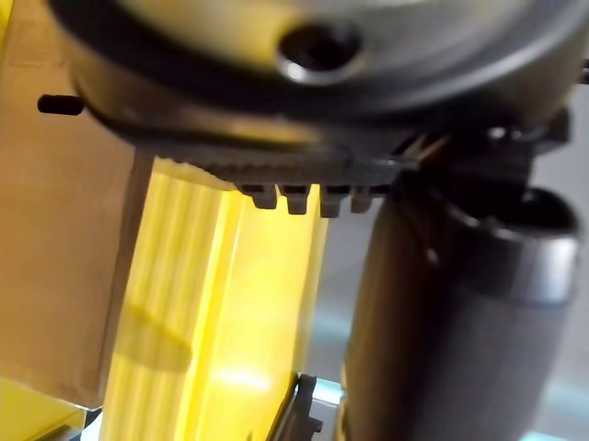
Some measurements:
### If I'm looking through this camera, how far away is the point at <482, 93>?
4.3 cm.

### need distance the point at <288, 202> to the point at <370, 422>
9.9 cm.

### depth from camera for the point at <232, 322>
16.1 cm.

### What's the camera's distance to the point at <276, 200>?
12.9 cm.

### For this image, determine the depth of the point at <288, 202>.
14.0 cm.

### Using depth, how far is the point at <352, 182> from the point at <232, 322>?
12.1 cm.

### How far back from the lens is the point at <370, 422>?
6.6 cm.

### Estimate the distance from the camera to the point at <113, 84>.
4.5 cm.

